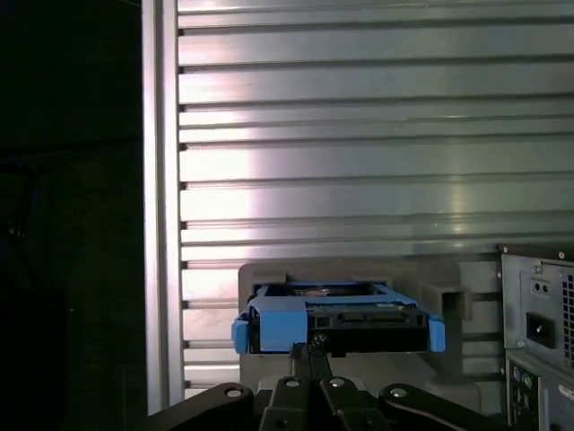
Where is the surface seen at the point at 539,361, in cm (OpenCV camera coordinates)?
(22.0, 12.2, 30.4)

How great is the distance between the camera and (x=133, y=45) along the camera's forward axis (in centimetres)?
121.3

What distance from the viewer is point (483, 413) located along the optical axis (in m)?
0.345

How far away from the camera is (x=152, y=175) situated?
357 mm

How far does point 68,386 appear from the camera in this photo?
45.67 inches

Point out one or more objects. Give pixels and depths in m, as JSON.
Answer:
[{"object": "disk", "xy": [335, 318], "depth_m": 0.200}]

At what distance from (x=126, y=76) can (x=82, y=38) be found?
0.699 feet

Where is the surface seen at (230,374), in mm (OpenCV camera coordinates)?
(-55, 152, 350)

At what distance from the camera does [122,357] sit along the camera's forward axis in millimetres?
1161

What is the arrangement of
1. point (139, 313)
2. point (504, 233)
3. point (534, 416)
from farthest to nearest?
1. point (139, 313)
2. point (504, 233)
3. point (534, 416)

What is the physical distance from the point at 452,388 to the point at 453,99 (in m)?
0.275

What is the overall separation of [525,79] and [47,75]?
141.1 centimetres

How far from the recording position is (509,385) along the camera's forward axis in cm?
33.1

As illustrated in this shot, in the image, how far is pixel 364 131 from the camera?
355 millimetres

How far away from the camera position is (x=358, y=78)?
357 mm

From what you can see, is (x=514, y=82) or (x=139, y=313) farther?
(x=139, y=313)

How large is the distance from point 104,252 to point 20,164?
0.355 meters

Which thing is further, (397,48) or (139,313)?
(139,313)
